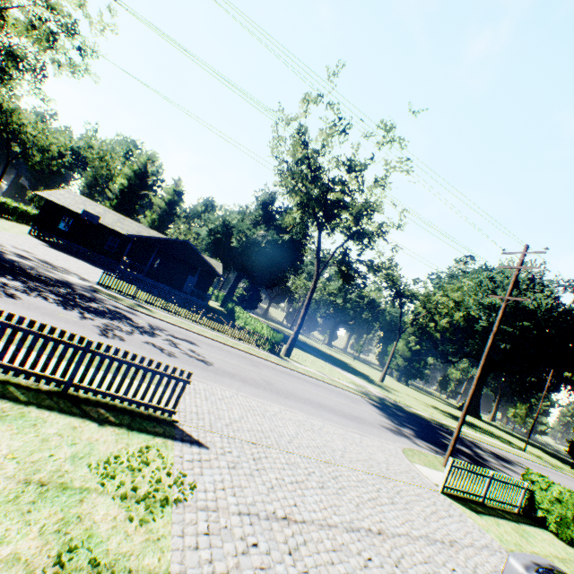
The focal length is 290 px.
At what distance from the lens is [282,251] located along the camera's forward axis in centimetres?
4919

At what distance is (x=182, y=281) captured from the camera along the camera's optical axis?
122 ft

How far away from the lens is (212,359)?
1459 cm

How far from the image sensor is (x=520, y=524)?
11.1 meters

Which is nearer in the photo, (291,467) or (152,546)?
(152,546)

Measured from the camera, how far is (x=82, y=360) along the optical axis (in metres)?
6.36

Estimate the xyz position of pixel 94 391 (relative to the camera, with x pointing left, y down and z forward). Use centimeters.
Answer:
(437, 237, 652)

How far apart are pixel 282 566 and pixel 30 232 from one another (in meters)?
40.3

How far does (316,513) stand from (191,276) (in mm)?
34707

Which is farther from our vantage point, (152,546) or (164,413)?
(164,413)

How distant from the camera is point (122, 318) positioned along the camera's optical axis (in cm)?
1459

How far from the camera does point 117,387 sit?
6707mm

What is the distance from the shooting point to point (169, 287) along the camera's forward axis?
32.2 metres

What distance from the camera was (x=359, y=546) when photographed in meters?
5.72

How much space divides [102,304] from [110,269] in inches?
839

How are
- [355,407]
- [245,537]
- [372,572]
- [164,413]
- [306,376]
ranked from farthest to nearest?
[306,376] > [355,407] > [164,413] > [372,572] > [245,537]

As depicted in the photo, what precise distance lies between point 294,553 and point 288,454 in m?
3.40

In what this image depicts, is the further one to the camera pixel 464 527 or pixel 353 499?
pixel 464 527

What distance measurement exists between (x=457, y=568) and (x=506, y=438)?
58759 millimetres

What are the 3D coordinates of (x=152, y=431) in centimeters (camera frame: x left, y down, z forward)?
(301, 323, 639)

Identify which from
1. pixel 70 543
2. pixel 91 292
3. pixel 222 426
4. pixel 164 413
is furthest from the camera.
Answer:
pixel 91 292

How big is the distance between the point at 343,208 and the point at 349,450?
2054cm

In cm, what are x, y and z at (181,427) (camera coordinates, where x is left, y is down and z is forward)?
(261, 348, 711)
